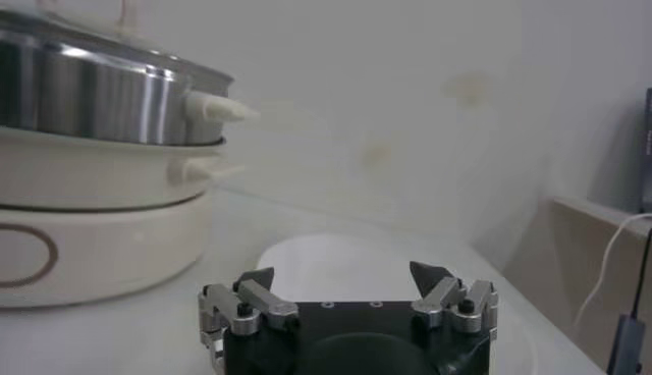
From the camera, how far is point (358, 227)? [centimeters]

68.9 cm

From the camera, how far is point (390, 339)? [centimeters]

13.6 cm

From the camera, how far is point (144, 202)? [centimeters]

29.8 cm

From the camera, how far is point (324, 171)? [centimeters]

72.7 cm

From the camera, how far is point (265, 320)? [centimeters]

15.0 cm

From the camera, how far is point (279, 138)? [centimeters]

71.4 cm

